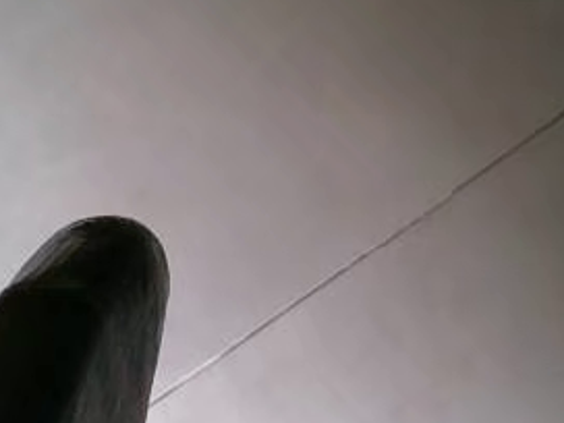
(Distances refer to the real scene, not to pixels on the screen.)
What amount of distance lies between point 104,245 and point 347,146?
56.0 centimetres

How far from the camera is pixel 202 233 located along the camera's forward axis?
2.259 feet

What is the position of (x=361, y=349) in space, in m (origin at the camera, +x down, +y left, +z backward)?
(0.108, -0.063, -0.663)

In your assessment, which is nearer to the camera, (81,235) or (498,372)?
(81,235)

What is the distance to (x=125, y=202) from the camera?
708 mm

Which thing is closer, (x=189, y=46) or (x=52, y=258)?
(x=52, y=258)

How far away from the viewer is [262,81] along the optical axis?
661 mm

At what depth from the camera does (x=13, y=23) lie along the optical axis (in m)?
0.718

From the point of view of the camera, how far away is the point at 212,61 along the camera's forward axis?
0.672m

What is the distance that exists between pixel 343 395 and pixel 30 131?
336mm

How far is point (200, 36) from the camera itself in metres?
0.677

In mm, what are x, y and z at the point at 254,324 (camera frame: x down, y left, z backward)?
(90, 21, -677)

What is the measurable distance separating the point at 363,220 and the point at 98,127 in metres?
0.232

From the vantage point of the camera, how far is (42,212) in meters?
0.723

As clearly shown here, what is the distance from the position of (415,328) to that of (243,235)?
154mm

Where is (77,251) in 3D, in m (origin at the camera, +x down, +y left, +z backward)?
(0.004, 0.021, -0.089)

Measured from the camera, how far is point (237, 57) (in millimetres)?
668

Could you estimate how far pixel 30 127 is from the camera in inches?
28.19

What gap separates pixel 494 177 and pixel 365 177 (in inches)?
3.76

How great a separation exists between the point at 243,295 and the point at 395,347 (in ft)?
0.413
